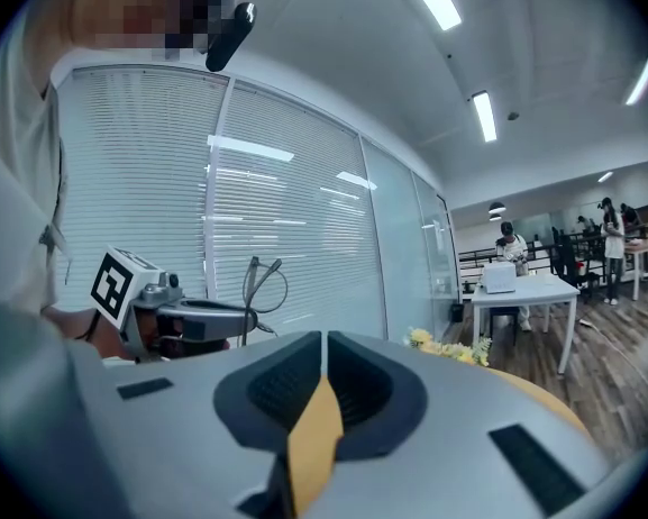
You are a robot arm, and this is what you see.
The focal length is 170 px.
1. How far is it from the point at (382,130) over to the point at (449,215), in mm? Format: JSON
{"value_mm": 2725}
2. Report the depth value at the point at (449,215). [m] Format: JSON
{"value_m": 3.206}
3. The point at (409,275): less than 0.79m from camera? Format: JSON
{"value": false}
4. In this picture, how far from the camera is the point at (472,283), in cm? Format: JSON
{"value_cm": 341.4}
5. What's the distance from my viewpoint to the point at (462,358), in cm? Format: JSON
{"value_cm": 24.5}
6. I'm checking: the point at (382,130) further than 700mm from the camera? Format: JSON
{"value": true}
